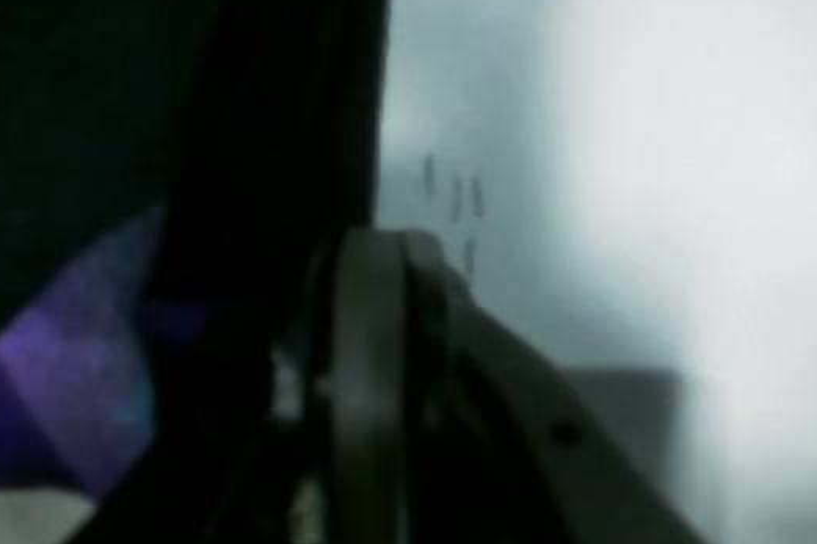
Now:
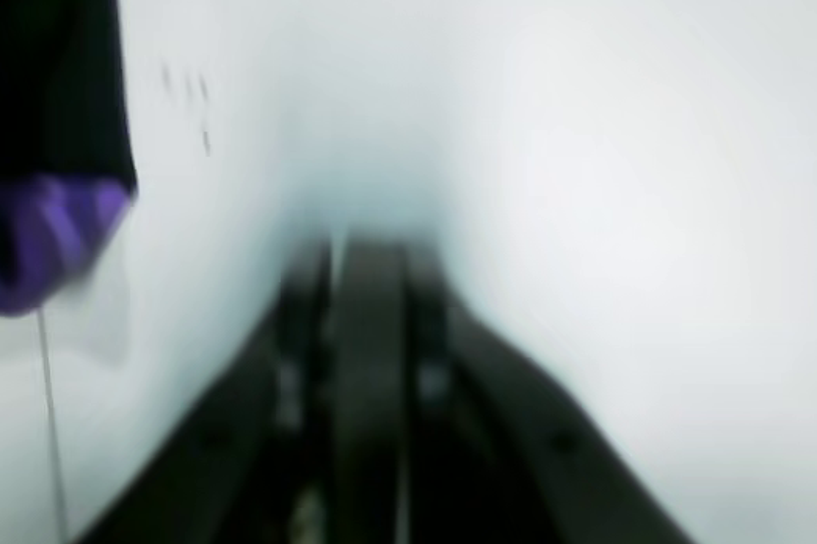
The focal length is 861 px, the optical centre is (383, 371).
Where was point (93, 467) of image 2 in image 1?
out of view
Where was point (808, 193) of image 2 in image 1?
out of view
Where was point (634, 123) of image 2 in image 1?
out of view
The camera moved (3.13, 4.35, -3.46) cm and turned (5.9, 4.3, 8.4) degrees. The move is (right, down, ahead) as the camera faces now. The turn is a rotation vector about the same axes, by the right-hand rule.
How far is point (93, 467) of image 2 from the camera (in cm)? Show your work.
Match in image 1: out of view, so can't triangulate
Depth ≈ 18.4 cm
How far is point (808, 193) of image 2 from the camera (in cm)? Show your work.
Match in image 1: out of view, so can't triangulate
Depth ≈ 17.0 cm
